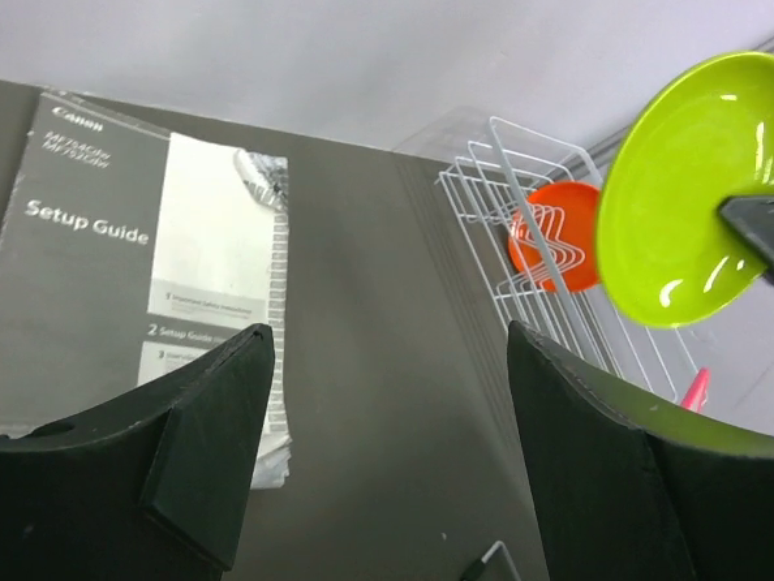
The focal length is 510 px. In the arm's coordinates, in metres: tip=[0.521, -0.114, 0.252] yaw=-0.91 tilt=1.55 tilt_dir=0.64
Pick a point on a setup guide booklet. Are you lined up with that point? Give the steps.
Setup guide booklet: pixel (141, 249)
Where the gripper would land if lowered straight down: (133, 490)
Error right in the picture ≈ -0.044 m
Error up in the picture ≈ 0.143 m
Picture right, in the arm's axes = (cos(yaw), sin(yaw)) = (cos(-0.91), sin(-0.91)) = (0.614, -0.790)
Picture up, in the arm's axes = (-sin(yaw), cos(yaw)) = (0.790, 0.614)
Move = error right · picture right + error up · picture up = -0.044 · (0.614, -0.790) + 0.143 · (0.790, 0.614) = (0.086, 0.123) m
New position = tip + move = (0.521, -0.114) + (0.086, 0.123) = (0.607, 0.009) m
Length of the move = √(0.086² + 0.123²) = 0.150 m
Lined up (within 0.02 m)? 0.150 ≥ 0.02, so no
